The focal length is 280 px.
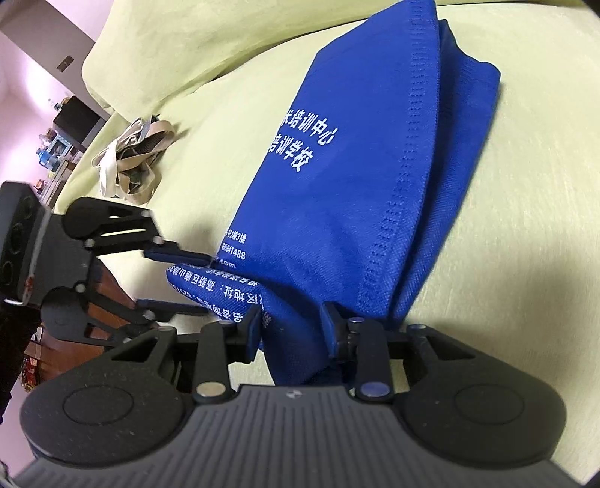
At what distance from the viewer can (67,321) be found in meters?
0.155

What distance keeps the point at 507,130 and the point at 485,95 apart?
0.035m

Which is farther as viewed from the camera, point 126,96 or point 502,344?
point 126,96

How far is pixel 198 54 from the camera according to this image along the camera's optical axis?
1.799 feet

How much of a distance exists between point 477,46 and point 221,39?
1.748ft

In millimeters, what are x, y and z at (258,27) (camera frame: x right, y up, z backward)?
(-79, 435, -430)

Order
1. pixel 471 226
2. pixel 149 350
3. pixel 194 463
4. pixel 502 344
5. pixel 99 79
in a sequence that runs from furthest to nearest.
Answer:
1. pixel 99 79
2. pixel 471 226
3. pixel 502 344
4. pixel 149 350
5. pixel 194 463

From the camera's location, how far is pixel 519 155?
13.1cm

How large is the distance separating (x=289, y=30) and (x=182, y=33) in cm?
28.8

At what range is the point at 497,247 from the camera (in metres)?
0.123

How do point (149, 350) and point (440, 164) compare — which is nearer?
point (149, 350)

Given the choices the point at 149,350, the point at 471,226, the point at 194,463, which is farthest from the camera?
the point at 471,226

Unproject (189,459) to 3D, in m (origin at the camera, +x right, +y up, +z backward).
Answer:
(-0.018, -0.037, -0.034)

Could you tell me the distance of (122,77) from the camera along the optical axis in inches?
27.98

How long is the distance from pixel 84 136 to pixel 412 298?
8.657 feet

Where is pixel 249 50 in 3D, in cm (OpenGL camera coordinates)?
(-10.5, 43.0, -50.2)

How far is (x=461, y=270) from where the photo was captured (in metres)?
0.132

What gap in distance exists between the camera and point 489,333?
0.358ft

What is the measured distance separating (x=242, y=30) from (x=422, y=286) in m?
0.589

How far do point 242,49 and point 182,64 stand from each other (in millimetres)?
220

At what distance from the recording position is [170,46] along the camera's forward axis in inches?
21.07

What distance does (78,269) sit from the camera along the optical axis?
0.546 ft

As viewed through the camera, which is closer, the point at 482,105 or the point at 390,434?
the point at 390,434
